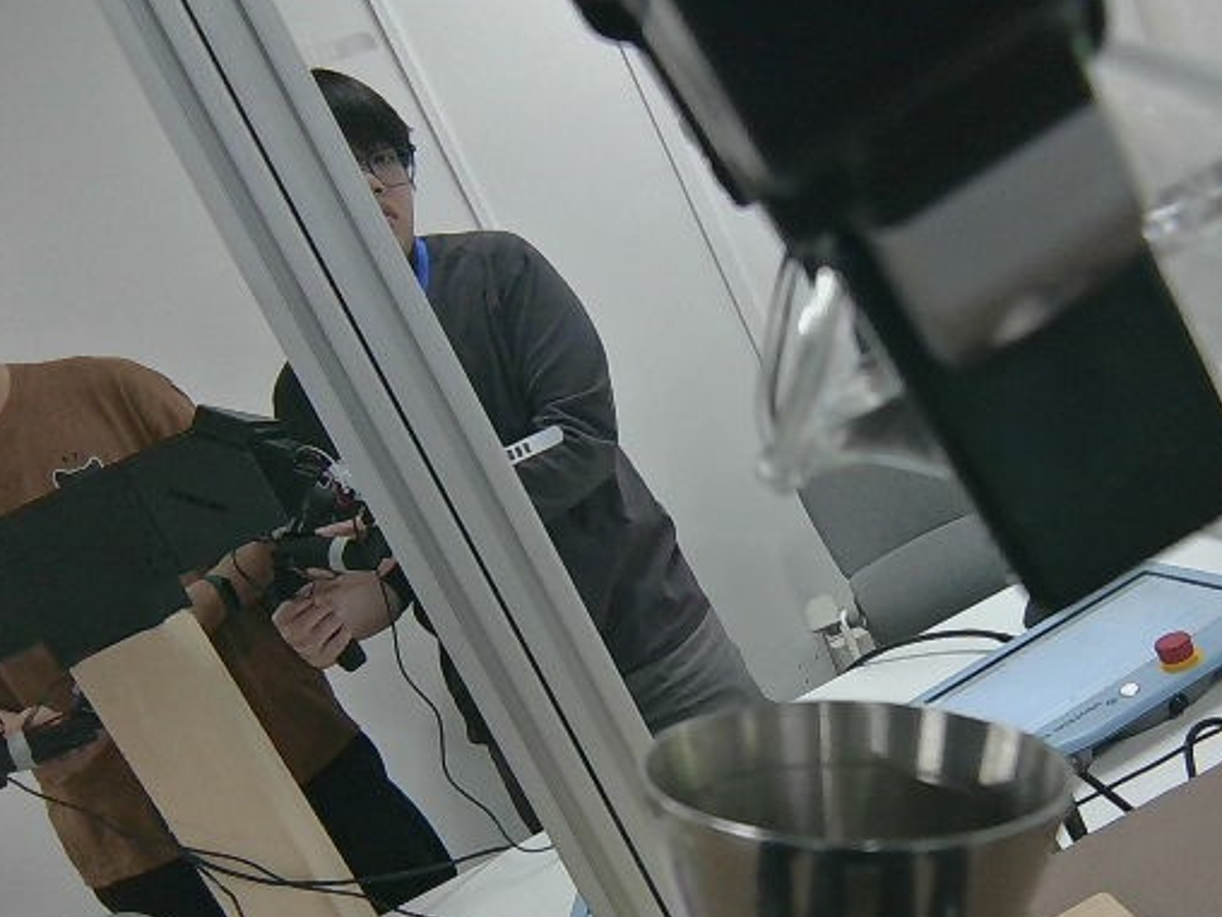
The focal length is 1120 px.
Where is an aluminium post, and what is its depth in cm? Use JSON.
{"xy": [398, 470], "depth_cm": 48.2}
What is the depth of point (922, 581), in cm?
209.2
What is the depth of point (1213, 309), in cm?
16.4
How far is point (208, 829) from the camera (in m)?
1.097
